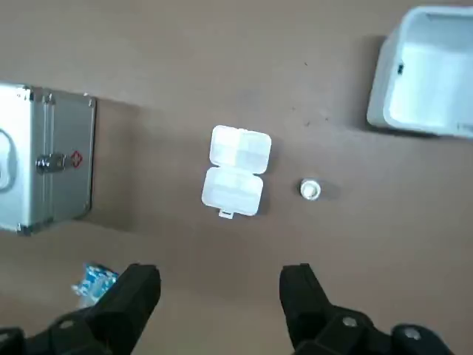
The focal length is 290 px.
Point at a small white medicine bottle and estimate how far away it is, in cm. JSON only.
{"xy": [310, 189], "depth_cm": 48.7}
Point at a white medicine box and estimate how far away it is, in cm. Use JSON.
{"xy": [236, 170], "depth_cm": 53.5}
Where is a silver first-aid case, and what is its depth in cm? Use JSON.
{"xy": [44, 158], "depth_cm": 47.4}
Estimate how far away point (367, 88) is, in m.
0.483
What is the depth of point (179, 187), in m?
0.578
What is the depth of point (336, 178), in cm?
51.8
